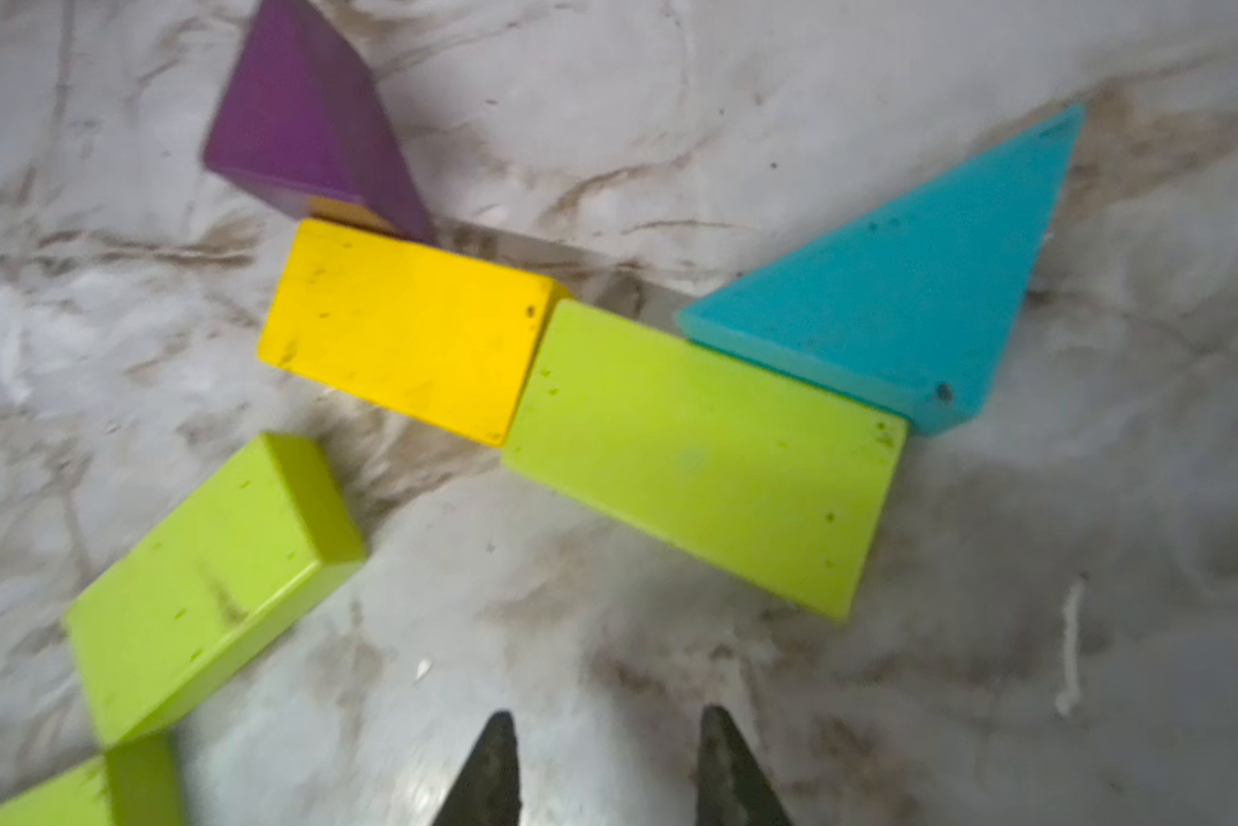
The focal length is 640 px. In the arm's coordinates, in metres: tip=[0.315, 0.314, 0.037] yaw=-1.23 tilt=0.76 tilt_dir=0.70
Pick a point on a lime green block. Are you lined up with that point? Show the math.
Lime green block: at (720, 454)
Going straight down, the gripper lands at: (643, 718)
Offset right in the picture ≈ 0.018 m
Offset up in the picture ≈ 0.040 m
Picture right, in the arm's axes = (cos(yaw), sin(yaw)) = (cos(-1.23), sin(-1.23)) = (0.334, -0.942)
Picture up, in the arm's axes = (-sin(yaw), cos(yaw)) = (0.942, 0.334)
Move = offset right × picture right + offset up × picture up = 0.018 × (0.334, -0.942) + 0.040 × (0.942, 0.334) = (0.044, -0.004) m
New position = tip + move = (0.315, 0.314) + (0.044, -0.004) = (0.359, 0.310) m
Distance to move = √(0.044² + (-0.004)²) = 0.044 m
Lined up (within 0.02 m)? 0.044 ≥ 0.02, so no
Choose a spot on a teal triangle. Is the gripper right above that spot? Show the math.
Teal triangle: at (884, 312)
Going straight down, the gripper lands at: (643, 718)
Offset right in the picture ≈ 0.041 m
Offset up in the picture ≈ 0.056 m
Picture right, in the arm's axes = (cos(yaw), sin(yaw)) = (cos(-1.23), sin(-1.23)) = (0.334, -0.942)
Picture up, in the arm's axes = (-sin(yaw), cos(yaw)) = (0.942, 0.334)
Move = offset right × picture right + offset up × picture up = 0.041 × (0.334, -0.942) + 0.056 × (0.942, 0.334) = (0.066, -0.020) m
New position = tip + move = (0.315, 0.314) + (0.066, -0.020) = (0.381, 0.294) m
Distance to move = √(0.066² + (-0.020)²) = 0.069 m
Lined up (within 0.02 m)? 0.069 ≥ 0.02, so no
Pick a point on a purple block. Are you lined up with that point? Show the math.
Purple block: at (303, 146)
Going straight down, the gripper lands at: (643, 718)
Offset right in the picture ≈ -0.053 m
Offset up in the picture ≈ 0.092 m
Picture right, in the arm's axes = (cos(yaw), sin(yaw)) = (cos(-1.23), sin(-1.23)) = (0.334, -0.942)
Picture up, in the arm's axes = (-sin(yaw), cos(yaw)) = (0.942, 0.334)
Move = offset right × picture right + offset up × picture up = -0.053 × (0.334, -0.942) + 0.092 × (0.942, 0.334) = (0.069, 0.081) m
New position = tip + move = (0.315, 0.314) + (0.069, 0.081) = (0.384, 0.395) m
Distance to move = √(0.069² + 0.081²) = 0.106 m
Lined up (within 0.02 m)? 0.106 ≥ 0.02, so no
